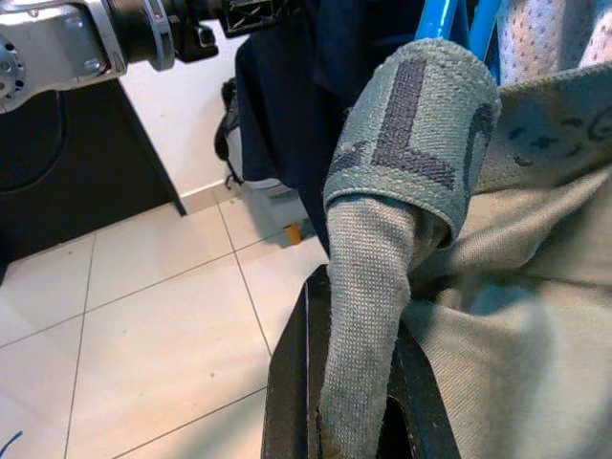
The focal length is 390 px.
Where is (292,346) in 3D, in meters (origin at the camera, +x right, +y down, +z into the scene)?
(-0.002, 0.023, 0.073)

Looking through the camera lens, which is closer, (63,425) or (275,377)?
(275,377)

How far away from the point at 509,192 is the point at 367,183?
0.240 feet

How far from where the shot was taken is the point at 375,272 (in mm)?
64

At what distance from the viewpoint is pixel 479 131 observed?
0.261 feet

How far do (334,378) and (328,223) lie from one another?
1.20 inches

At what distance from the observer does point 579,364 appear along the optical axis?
0.104m

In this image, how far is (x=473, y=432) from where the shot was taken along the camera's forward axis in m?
0.096

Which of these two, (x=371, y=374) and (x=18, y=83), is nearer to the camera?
(x=371, y=374)

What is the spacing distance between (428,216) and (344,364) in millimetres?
30

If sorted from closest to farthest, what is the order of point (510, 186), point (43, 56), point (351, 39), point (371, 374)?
point (371, 374) < point (510, 186) < point (43, 56) < point (351, 39)

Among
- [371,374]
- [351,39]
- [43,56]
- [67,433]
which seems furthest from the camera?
[67,433]

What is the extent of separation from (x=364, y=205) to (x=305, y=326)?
2.6cm

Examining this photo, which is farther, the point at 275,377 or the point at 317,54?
the point at 317,54

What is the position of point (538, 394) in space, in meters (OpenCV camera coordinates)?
(0.062, 0.045, 0.100)

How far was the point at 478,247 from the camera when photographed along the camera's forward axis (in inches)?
4.35

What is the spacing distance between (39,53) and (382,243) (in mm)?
265

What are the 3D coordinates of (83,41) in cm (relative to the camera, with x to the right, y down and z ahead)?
(-13.9, -11.5, 24.3)

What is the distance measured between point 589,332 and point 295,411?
0.097 meters

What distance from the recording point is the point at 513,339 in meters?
0.104

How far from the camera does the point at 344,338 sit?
0.063 m

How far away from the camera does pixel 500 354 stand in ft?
0.336

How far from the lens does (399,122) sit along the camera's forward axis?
0.246 feet
